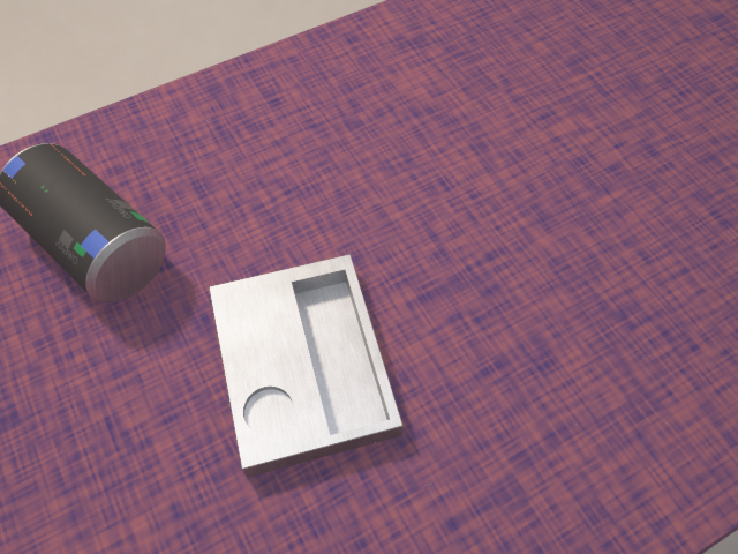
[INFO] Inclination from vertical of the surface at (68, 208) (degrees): 82 deg
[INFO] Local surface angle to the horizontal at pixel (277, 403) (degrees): 0 deg
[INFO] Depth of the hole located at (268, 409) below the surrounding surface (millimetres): 6 mm
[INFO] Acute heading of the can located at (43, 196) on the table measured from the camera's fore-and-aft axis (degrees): 47 deg
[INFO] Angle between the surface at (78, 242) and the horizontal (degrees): 30 deg
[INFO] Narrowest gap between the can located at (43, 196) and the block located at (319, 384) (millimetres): 45 mm
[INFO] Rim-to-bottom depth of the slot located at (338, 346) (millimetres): 19 mm
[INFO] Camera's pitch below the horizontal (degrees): 59 deg
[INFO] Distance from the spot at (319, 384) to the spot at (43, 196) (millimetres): 237 mm
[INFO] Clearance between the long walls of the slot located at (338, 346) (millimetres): 41 mm
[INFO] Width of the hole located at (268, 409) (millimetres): 33 mm
